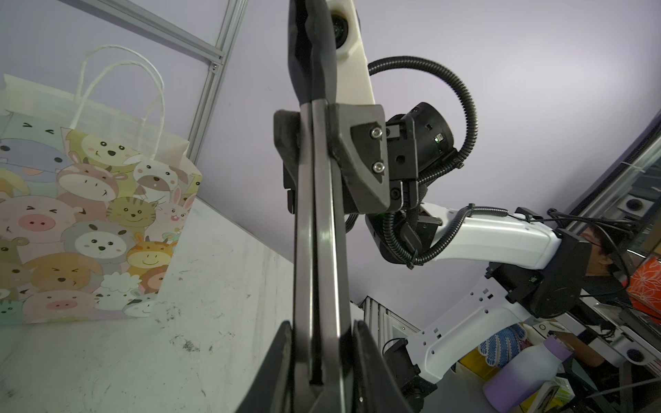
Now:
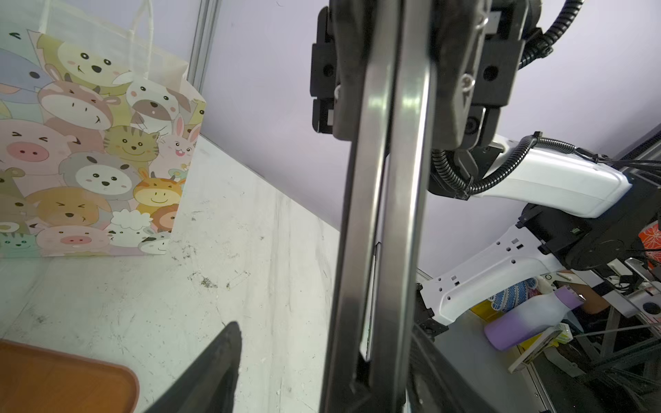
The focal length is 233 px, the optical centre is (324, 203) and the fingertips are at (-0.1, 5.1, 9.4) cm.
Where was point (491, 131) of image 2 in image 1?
[414, 197]
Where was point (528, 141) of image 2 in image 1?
[463, 213]
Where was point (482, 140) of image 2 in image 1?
[410, 204]
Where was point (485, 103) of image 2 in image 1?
[403, 178]
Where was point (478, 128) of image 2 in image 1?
[400, 195]
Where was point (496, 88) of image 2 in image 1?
[407, 169]
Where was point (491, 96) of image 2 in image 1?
[406, 173]
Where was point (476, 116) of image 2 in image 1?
[397, 187]
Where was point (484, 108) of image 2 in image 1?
[402, 182]
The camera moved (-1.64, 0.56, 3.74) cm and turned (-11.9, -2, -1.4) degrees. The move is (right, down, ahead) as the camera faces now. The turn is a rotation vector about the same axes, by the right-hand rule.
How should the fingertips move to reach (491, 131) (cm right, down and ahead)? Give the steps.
Same point in image 1: (414, 197)
Lens distortion: small
Without the rotation = (414, 197) rotated by (11.9, 2, 1.4) degrees = (427, 150)
Disparity in x = 427 - 491 = -64 px
Pixels from centre = 427 - 324 = 103 px
Depth = (focal length * move right - pixels from centre * move ahead) / disparity = (233 * (-1.64) - 103 * 3.74) / (-64) = (-382.12 - 385.22) / (-64) = -767.34 / (-64) = 12.0 cm
Right of the camera ~ 8.7 cm
Down from the camera ~ -3.5 cm
From the fingertips = (right, down, depth) - fingertips = (8.7, -3.5, 12.0) - (-0.1, 5.1, 9.4) = (8.8, -8.6, 2.6) cm
Would closing now pinch that exact spot? no
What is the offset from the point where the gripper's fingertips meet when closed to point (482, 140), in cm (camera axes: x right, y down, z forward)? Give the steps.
Same point in image 1: (410, 204)
Lens distortion: small
Without the rotation = (410, 204) rotated by (11.9, 2, 1.4) degrees = (422, 157)
Disparity in x = 422 - 482 = -60 px
Pixels from centre = 422 - 324 = 98 px
Depth = (focal length * move right - pixels from centre * move ahead) / disparity = (233 * (-1.64) - 98 * 3.74) / (-60) = (-382.12 - 366.52) / (-60) = -748.64 / (-60) = 12.5 cm
Right of the camera ~ 8.5 cm
Down from the camera ~ -3.2 cm
From the fingertips = (right, down, depth) - fingertips = (8.5, -3.2, 12.5) - (-0.1, 5.1, 9.4) = (8.6, -8.3, 3.1) cm
Would closing now pinch that exact spot? no
